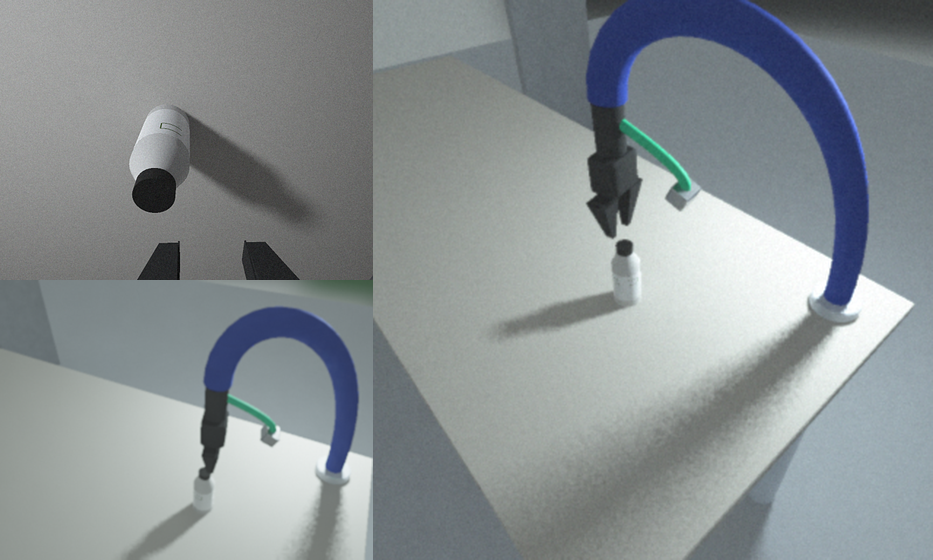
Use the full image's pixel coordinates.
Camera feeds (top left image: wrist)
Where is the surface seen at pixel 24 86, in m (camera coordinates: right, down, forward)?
(-0.172, -0.057, 0.271)

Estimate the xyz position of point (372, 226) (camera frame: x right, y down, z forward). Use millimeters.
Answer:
(257, 120, 353)

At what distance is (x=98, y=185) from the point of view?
32.7 centimetres

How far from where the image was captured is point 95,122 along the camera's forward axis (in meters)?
0.288

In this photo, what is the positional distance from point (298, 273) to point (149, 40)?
399mm

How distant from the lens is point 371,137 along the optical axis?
0.962 ft

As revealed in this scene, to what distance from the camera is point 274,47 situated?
251 mm

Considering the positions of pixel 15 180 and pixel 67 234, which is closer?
pixel 15 180

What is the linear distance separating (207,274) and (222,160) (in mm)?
206

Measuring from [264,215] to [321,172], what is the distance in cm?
9.3

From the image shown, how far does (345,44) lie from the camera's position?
0.818 feet

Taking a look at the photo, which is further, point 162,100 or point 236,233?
point 236,233

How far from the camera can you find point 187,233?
362 millimetres

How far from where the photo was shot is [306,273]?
39.7 centimetres

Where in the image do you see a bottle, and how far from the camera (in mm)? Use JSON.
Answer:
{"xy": [160, 158], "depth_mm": 190}

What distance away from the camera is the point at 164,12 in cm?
23.8

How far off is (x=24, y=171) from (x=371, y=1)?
41.4 centimetres
